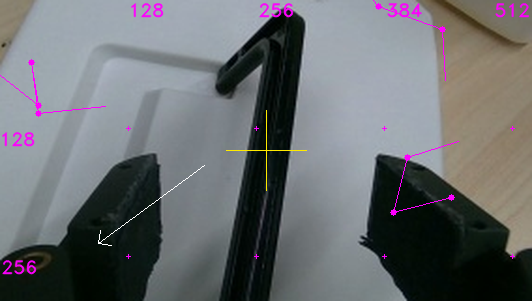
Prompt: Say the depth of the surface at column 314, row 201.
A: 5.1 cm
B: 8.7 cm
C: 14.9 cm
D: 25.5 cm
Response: C: 14.9 cm

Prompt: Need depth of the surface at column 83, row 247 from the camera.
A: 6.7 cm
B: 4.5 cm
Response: A: 6.7 cm

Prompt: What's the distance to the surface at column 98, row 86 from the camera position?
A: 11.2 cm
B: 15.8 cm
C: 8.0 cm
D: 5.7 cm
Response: B: 15.8 cm

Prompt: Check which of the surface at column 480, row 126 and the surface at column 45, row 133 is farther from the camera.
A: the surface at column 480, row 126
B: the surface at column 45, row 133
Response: A: the surface at column 480, row 126

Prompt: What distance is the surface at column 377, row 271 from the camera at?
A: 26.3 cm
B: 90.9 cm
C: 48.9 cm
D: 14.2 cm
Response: D: 14.2 cm

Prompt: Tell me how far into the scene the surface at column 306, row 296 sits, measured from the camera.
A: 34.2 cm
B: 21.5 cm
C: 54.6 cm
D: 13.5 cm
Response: D: 13.5 cm

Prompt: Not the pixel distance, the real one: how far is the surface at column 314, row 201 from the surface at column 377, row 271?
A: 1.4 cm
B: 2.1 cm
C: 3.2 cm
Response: C: 3.2 cm

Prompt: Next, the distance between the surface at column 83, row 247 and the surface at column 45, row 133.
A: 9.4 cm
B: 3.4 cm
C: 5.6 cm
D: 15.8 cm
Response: A: 9.4 cm

